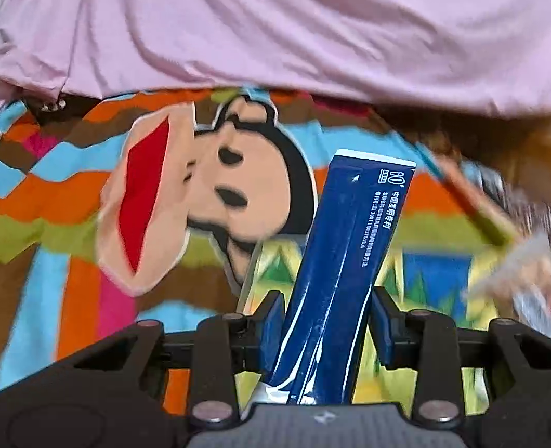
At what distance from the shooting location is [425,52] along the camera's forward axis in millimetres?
610

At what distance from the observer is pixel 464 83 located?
2.050 ft

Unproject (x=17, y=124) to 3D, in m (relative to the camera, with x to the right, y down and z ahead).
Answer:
(-0.508, -0.180, 0.606)

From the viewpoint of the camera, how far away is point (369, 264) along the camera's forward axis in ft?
0.493

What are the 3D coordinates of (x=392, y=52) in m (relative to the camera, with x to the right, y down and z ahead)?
(0.206, -0.310, 0.624)

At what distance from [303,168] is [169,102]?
253 mm

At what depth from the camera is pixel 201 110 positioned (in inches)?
23.15

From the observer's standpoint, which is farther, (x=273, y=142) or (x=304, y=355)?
(x=273, y=142)

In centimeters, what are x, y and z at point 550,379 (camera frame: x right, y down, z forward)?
(5.3, 3.2, 5.7)

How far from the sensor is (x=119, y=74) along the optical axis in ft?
2.201

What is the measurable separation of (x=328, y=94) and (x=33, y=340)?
59.5 cm

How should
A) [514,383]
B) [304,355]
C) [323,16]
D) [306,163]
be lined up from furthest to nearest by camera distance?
[323,16] → [306,163] → [304,355] → [514,383]

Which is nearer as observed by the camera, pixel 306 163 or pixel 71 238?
pixel 71 238

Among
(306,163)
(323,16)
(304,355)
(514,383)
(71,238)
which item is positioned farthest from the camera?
(323,16)

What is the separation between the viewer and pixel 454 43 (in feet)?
1.921

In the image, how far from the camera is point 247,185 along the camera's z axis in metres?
0.528

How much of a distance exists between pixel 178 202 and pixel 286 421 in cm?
43.3

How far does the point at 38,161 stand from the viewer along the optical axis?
1.603 feet

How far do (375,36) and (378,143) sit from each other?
0.682 feet

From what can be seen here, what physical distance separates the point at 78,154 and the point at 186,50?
285 millimetres

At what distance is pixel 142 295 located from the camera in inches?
14.82

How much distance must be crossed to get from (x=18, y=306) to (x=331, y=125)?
0.523m

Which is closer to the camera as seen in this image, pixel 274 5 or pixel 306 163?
pixel 306 163
